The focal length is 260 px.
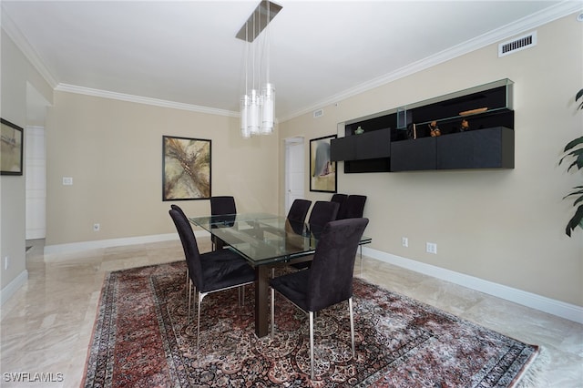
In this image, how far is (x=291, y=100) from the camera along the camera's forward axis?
4.94m

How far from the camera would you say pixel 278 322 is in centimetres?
216

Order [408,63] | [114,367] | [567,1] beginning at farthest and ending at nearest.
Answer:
[408,63]
[567,1]
[114,367]

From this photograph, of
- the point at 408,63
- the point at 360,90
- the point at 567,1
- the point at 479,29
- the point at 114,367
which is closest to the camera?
the point at 114,367

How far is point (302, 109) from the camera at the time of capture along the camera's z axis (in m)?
5.42

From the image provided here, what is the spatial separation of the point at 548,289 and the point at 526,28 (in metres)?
2.46

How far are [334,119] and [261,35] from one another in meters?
2.23

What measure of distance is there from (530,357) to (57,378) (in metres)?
3.01

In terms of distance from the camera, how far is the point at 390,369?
5.36ft

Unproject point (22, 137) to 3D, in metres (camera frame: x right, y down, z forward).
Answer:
(-3.10, -0.65, 3.00)

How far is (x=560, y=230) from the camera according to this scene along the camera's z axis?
2.32 meters

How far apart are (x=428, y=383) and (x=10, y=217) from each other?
13.2 feet

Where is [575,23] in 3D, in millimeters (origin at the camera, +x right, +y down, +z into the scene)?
(2426, -1460, 2223)

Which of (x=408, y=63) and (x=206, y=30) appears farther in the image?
(x=408, y=63)

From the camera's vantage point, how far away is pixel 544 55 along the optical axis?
7.84 ft

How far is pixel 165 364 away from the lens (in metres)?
1.66

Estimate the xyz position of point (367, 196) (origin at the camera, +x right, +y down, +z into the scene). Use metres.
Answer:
(1.20, 0.04, 4.10)

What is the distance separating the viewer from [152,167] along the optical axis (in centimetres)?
497

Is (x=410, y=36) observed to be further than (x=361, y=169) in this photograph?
No

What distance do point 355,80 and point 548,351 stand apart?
361cm

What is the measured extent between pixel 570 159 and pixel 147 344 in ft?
12.3

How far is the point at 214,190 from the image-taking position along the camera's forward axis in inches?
220

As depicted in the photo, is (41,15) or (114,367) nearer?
(114,367)
